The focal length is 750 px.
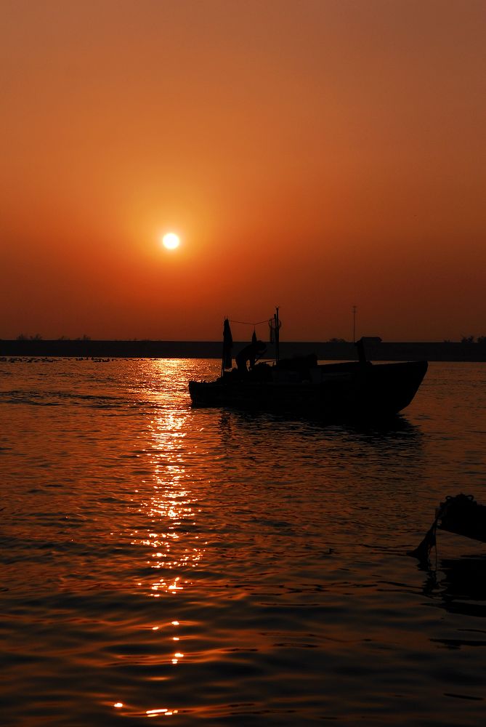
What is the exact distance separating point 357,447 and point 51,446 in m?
14.2

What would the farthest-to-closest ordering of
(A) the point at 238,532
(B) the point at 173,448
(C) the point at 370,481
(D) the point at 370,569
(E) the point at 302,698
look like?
(B) the point at 173,448 → (C) the point at 370,481 → (A) the point at 238,532 → (D) the point at 370,569 → (E) the point at 302,698

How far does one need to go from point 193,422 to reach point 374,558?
37184 millimetres

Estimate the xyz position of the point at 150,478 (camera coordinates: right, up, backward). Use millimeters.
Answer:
(-3037, -3790, -24578)

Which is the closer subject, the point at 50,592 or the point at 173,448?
the point at 50,592

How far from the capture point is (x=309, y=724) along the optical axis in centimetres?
745

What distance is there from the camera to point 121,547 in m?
14.9

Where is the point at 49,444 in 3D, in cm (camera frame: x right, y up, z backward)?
(-912, -381, -3509)

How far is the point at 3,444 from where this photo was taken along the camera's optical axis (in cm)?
3475

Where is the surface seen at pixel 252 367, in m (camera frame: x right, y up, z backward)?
(0.71, -0.30, -56.44)

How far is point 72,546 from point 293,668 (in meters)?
7.27

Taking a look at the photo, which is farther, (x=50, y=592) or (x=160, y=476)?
(x=160, y=476)

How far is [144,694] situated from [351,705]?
2.21 metres

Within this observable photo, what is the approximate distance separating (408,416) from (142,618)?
47.6 metres

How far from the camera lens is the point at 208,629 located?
10164mm

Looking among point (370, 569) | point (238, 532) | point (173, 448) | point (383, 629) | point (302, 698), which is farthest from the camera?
point (173, 448)

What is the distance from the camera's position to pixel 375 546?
49.7ft

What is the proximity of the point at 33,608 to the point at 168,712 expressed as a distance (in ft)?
13.5

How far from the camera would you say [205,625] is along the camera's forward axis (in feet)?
34.0

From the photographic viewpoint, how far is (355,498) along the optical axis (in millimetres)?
20938

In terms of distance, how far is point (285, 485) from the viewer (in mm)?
23328

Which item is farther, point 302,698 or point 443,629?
point 443,629

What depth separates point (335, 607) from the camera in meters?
11.2
